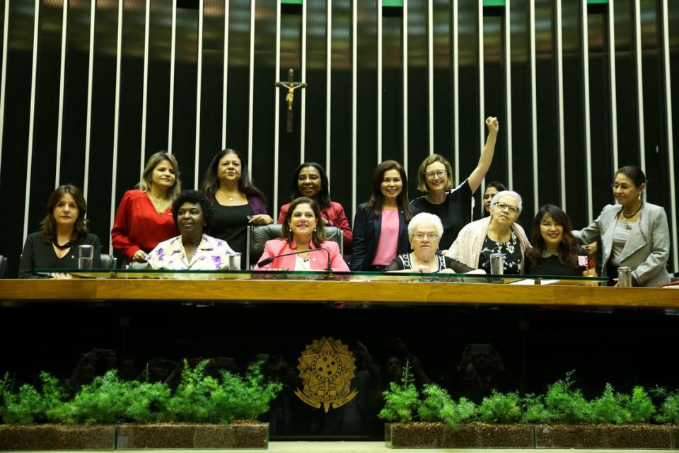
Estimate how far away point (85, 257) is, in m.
2.826
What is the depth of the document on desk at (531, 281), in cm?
265.0
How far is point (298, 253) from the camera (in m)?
2.936
